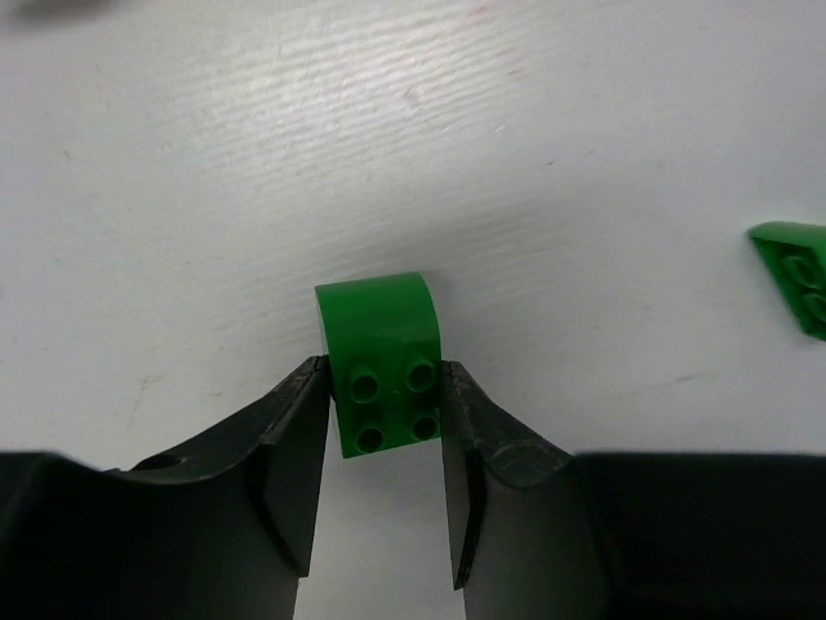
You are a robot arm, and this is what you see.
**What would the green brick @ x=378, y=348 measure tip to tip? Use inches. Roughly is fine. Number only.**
2

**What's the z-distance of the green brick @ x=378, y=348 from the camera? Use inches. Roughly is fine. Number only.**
5

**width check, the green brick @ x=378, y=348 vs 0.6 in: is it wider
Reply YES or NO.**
YES

